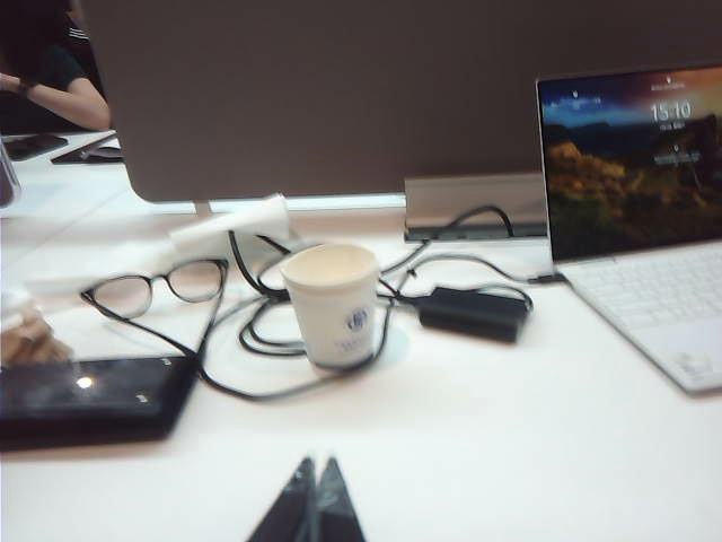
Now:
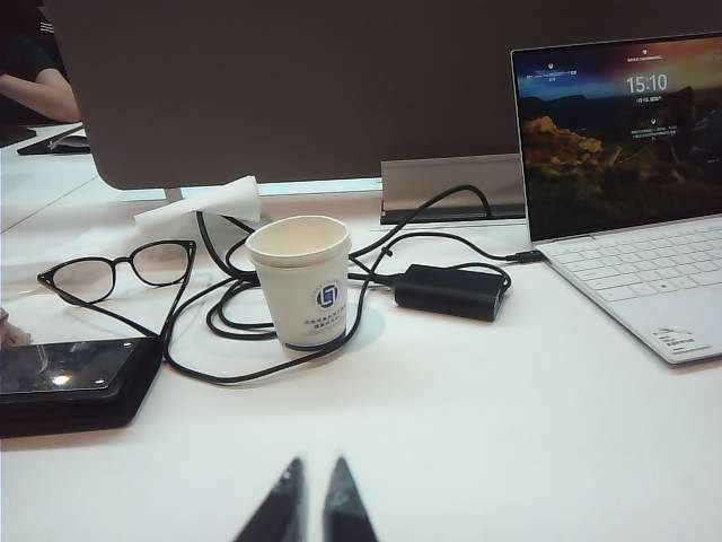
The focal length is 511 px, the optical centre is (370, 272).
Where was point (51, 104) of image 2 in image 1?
[81, 113]
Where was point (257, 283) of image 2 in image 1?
[287, 303]
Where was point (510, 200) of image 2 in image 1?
[532, 218]
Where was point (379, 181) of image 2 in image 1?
[402, 197]
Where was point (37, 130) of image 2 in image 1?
[69, 138]
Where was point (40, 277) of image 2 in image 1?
[83, 294]
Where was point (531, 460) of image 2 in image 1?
[553, 486]
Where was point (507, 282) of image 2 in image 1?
[529, 307]
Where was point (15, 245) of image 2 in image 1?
[53, 257]
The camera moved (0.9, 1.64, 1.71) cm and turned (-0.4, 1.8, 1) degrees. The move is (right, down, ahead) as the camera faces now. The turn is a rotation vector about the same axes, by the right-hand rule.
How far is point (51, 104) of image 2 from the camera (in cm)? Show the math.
Same point in image 1: (81, 113)
Lens distortion: small
With the camera's turn undone = (81, 113) rotated by (0.4, -1.8, -1) degrees = (56, 111)
Disparity in y = 111 - 104 = 7 px, too small to triangulate
Depth ≈ 142.2 cm
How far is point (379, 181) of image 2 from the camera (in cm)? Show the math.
Same point in image 1: (402, 197)
Lens distortion: small
With the camera's turn undone = (402, 197) rotated by (0.4, -1.8, -1) degrees = (385, 193)
Disparity in y = 193 - 181 = 12 px
Pixels from centre = 193 - 272 = -79 px
Depth = (focal length * move down - pixels from centre * move ahead) / disparity = (511 * 1.64 - (-79) * 1.71) / 12 = (838.04 - (-135.09)) / 12 = 973.13 / 12 = 81.1 cm
